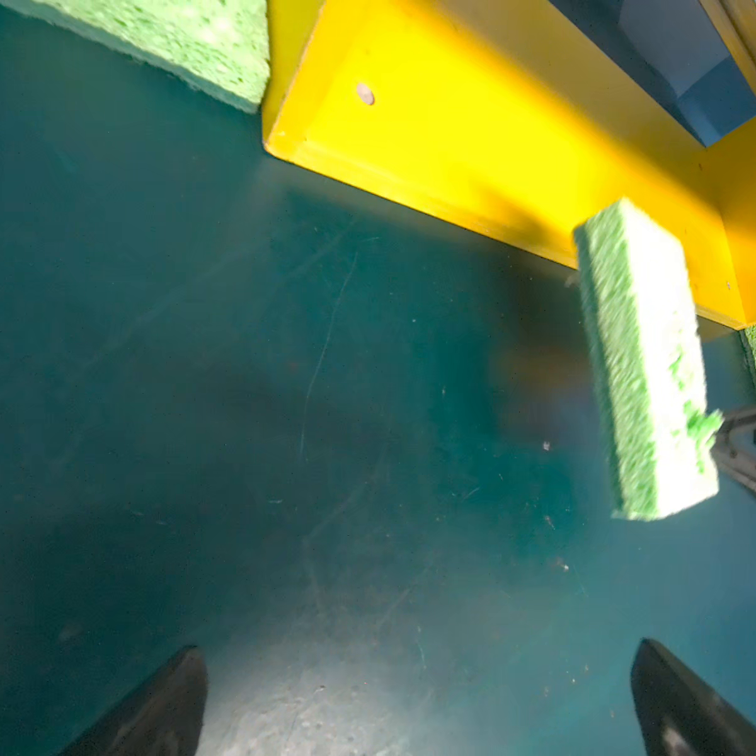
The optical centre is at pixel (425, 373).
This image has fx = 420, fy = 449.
Give the vector from the gripper fingertips to the green sponge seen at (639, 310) in inches, in the camera frame with x forward, y left, z up.
Answer: 2.8, -3.4, 3.4
